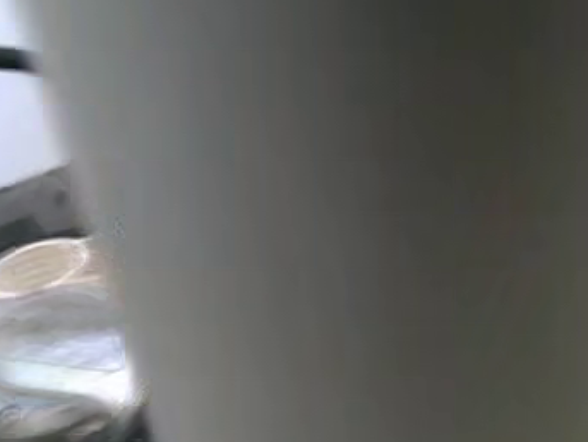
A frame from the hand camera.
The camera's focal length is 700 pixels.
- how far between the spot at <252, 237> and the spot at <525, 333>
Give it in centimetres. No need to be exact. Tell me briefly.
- Measured in 3D, the distance from the spot at <252, 237> to the spot at <525, 333> is 2 cm.
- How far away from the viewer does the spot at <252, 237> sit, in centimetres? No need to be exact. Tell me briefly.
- The spot at <252, 237> is at a depth of 5 cm.
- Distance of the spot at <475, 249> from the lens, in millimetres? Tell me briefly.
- In camera coordinates, the spot at <475, 249> has a depth of 43 mm.
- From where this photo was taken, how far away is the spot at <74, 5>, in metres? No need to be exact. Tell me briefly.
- Looking through the camera, the spot at <74, 5> is about 0.05 m away.
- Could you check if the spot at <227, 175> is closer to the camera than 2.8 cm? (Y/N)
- N
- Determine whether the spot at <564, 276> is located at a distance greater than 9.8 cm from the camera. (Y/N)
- N
